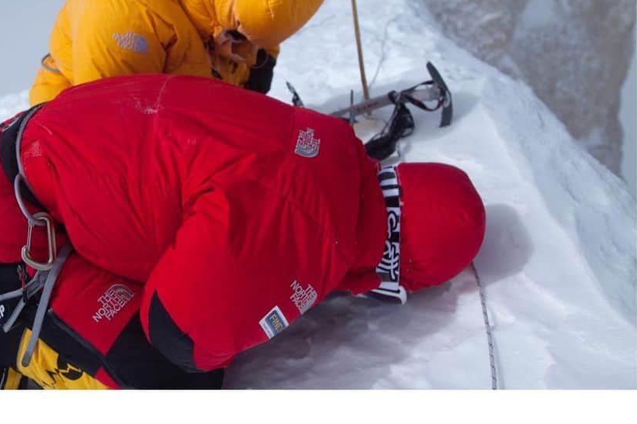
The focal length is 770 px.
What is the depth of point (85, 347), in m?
1.300
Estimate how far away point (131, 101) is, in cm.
130.0
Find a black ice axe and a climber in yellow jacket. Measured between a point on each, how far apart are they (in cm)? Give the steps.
Black ice axe: at (400, 112), depth ≈ 198.2 cm
Climber in yellow jacket: at (180, 7), depth ≈ 192.2 cm
Offset in the image plane ≈ 62.4 cm
Depth offset = 198.2 − 192.2 = 6.0 cm
Total distance = √(offset in the image plane² + depth offset²) = √(62.4² + 6.0²) = 62.7 cm
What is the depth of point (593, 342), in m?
1.252
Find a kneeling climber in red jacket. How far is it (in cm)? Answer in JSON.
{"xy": [177, 234], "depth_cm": 122.7}
